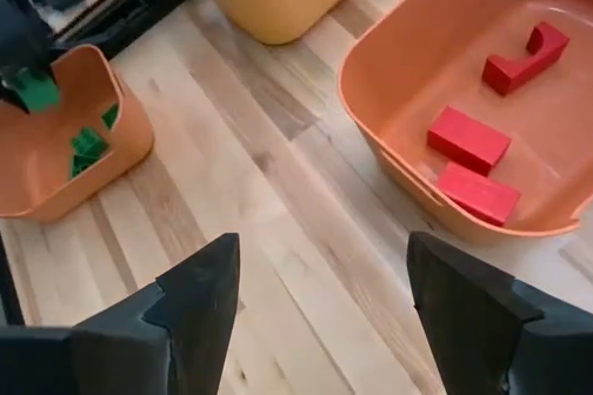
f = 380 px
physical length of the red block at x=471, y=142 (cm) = 6.0
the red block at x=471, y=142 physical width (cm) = 3.7
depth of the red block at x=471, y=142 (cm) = 31.8
